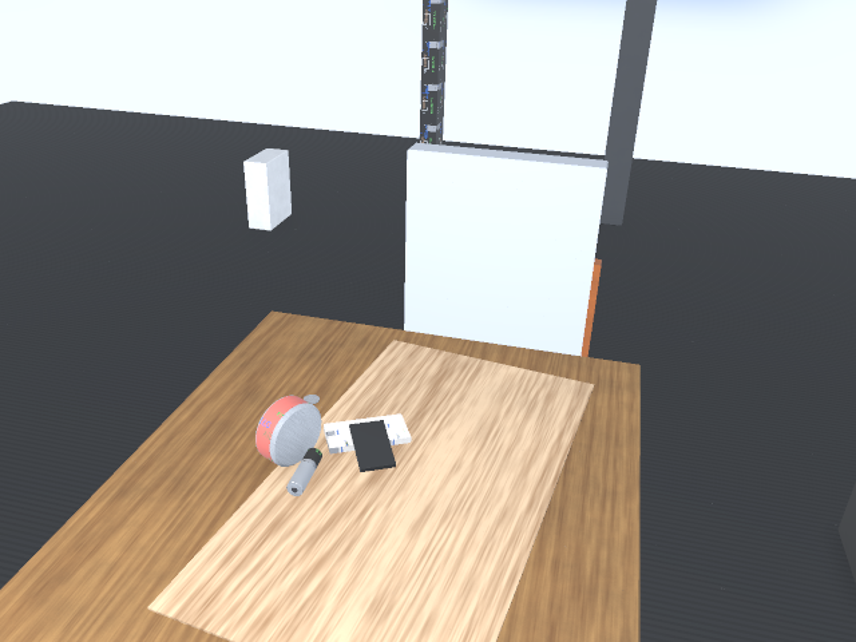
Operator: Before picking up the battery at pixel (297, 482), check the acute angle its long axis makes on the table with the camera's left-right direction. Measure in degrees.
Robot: 78 degrees
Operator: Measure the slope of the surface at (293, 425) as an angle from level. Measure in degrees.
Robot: 90 degrees
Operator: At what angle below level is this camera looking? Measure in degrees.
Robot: 28 degrees
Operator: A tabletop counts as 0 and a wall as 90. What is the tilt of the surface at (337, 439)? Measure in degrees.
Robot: 1 degree
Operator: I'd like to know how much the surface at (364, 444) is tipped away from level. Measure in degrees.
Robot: 11 degrees
